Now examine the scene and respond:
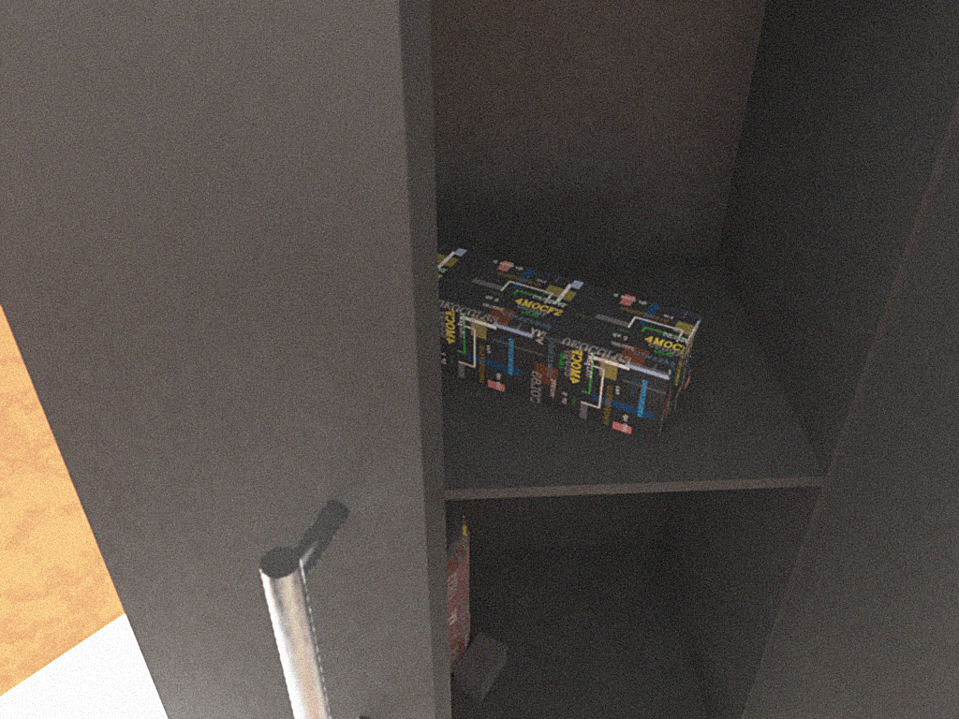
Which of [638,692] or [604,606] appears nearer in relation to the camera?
[638,692]

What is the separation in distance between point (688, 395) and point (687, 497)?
7.20 inches

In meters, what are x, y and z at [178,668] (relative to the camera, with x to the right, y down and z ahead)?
(-0.128, 0.132, 0.379)

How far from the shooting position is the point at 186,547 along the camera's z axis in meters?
0.315

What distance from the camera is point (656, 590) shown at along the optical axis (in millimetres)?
605

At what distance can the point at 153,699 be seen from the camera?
0.546m

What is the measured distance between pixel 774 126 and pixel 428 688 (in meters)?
0.281

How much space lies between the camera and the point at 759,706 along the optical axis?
1.482ft

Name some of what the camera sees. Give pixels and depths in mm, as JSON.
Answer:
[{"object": "block", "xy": [480, 666], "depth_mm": 539}]

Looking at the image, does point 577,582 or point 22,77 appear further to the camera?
point 577,582

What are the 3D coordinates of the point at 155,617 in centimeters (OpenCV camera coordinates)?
(-13.0, 10.4, 35.8)

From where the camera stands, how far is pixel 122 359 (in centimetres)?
26.3

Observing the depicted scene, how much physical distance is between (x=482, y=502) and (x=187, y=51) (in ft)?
1.469

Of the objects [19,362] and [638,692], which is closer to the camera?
[638,692]

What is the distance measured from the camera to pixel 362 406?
23.5 centimetres

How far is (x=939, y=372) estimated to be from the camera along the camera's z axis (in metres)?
0.286

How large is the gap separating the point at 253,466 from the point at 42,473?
1.501 metres

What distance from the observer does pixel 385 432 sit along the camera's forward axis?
0.238m
